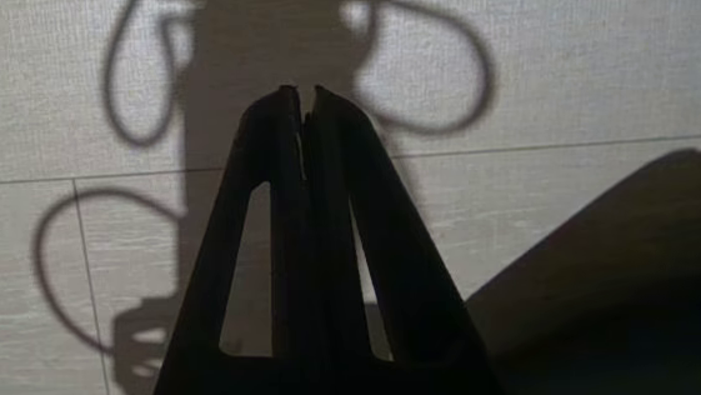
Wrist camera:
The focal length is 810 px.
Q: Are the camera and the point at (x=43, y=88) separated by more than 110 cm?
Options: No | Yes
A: No
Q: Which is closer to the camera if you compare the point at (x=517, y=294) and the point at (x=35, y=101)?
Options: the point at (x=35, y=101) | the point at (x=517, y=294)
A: the point at (x=35, y=101)
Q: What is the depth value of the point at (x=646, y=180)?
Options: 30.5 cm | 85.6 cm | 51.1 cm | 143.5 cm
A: 51.1 cm
